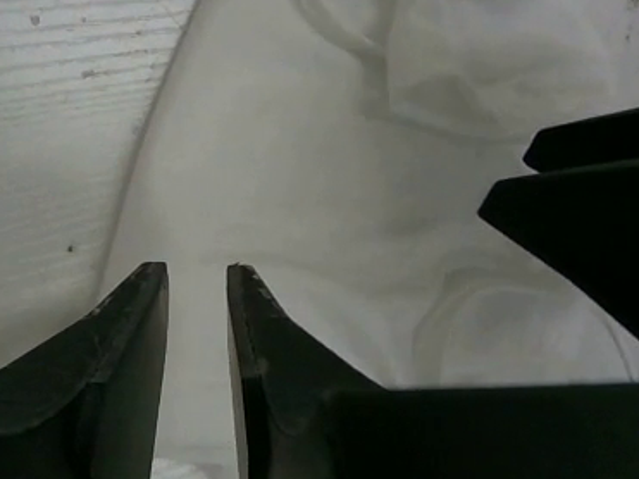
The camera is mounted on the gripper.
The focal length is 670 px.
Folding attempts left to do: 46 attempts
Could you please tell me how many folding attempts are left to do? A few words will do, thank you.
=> 46 attempts
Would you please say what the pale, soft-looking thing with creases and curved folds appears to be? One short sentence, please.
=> It appears to be a piece of white fabric.
does the spot at (364, 180) sit further than 9.9 centimetres away from the lens
=> Yes
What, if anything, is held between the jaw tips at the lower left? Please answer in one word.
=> Nothing
Estimate how far the spot at (109, 133) lies from the spot at (364, 180) in the physical scene.
=> About 9.0 centimetres
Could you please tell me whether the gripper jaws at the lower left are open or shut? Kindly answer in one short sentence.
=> The jaws at the lower left are open, with a gap between their tips.
